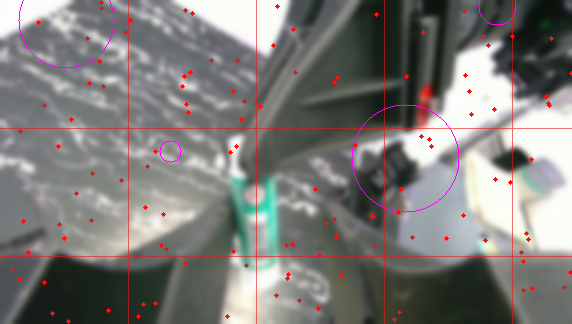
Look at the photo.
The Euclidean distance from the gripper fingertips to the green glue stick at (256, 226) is 0.9 inches.
